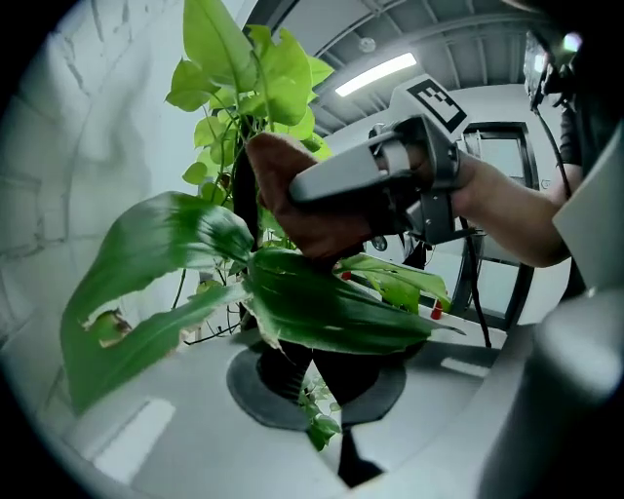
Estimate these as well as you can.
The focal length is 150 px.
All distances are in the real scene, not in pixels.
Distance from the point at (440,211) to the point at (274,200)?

about 14.7cm

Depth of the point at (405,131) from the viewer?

about 8.5cm

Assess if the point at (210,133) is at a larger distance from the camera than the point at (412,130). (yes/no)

yes

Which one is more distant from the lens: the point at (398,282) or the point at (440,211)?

the point at (398,282)

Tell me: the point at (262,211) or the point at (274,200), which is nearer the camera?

the point at (274,200)

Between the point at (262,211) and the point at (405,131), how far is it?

about 37.2cm

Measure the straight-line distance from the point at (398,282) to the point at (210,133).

about 74.7cm

